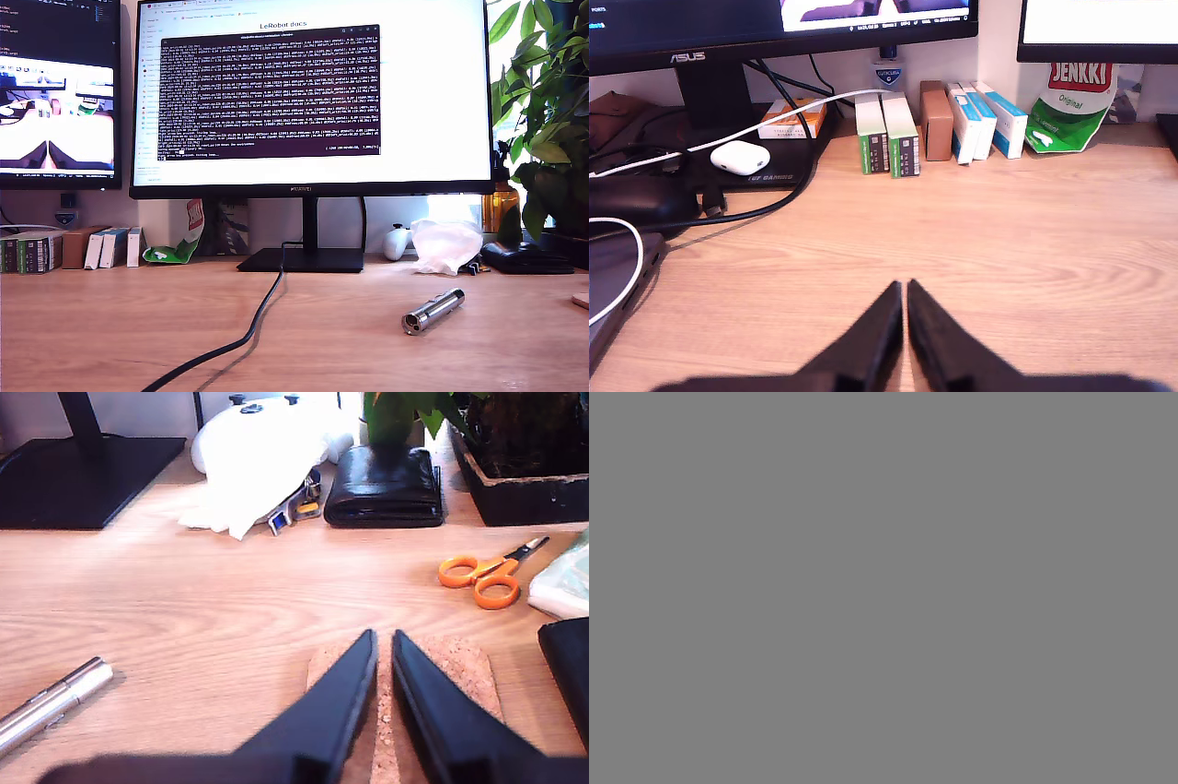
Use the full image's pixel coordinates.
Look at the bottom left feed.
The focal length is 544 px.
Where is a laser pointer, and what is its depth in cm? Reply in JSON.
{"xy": [44, 710], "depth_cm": 27.5}
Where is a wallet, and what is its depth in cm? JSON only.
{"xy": [385, 487], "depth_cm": 43.3}
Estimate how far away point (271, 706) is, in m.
0.283
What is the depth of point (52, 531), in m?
0.453
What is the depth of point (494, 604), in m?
0.332
